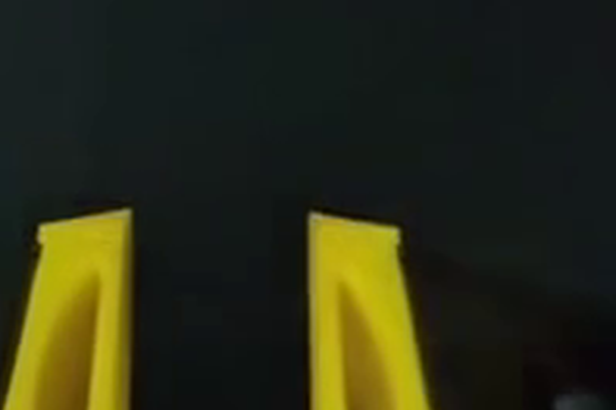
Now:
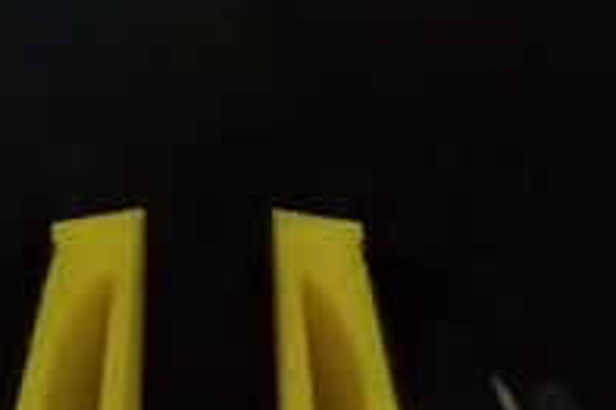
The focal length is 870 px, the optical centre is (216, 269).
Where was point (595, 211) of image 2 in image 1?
[81, 17]
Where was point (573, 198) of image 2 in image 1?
[73, 14]
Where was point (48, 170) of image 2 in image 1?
out of view
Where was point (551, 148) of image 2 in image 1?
out of view
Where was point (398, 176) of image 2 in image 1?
[8, 25]
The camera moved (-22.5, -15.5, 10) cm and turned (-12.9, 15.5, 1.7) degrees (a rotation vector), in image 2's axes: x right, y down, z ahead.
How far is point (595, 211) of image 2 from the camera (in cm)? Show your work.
Match in image 1: (81, 17)
Lens distortion: too large to triangulate
Depth ≈ 18.0 cm
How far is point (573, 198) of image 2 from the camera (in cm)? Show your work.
Match in image 1: (73, 14)
Lens distortion: too large to triangulate
Depth ≈ 18.1 cm
